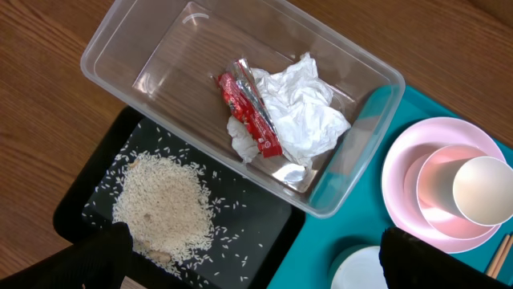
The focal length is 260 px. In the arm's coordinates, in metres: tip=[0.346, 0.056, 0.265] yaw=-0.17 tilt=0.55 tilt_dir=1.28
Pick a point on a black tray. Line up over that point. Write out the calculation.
Black tray: pixel (269, 220)
Spot straight below the gripper: (242, 186)
Gap right in the picture ≈ 0.039 m
Gap up in the picture ≈ -0.047 m
Picture right, in the arm's axes = (cos(yaw), sin(yaw)) = (cos(-0.17), sin(-0.17)) = (0.986, -0.169)
Picture up, in the arm's axes = (-sin(yaw), cos(yaw)) = (0.169, 0.986)
Move = gap right × picture right + gap up × picture up = 0.039 × (0.986, -0.169) + (-0.047) × (0.169, 0.986) = (0.031, -0.053) m
Target = tip + move = (0.346, 0.056) + (0.031, -0.053) = (0.377, 0.003) m
Length of the move = √(0.031² + (-0.053)²) = 0.061 m
Lined up to begin with (within 0.02 m)? 0.061 ≥ 0.02, so no
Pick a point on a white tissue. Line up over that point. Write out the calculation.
White tissue: pixel (310, 124)
Spot straight below the gripper: (242, 186)
Gap right in the picture ≈ 0.087 m
Gap up in the picture ≈ 0.083 m
Picture right, in the arm's axes = (cos(yaw), sin(yaw)) = (cos(-0.17), sin(-0.17)) = (0.986, -0.169)
Picture up, in the arm's axes = (-sin(yaw), cos(yaw)) = (0.169, 0.986)
Move = gap right × picture right + gap up × picture up = 0.087 × (0.986, -0.169) + 0.083 × (0.169, 0.986) = (0.100, 0.067) m
Target = tip + move = (0.346, 0.056) + (0.100, 0.067) = (0.446, 0.123) m
Length of the move = √(0.100² + 0.067²) = 0.120 m
Lined up to begin with (within 0.02 m)? 0.120 ≥ 0.02, so no
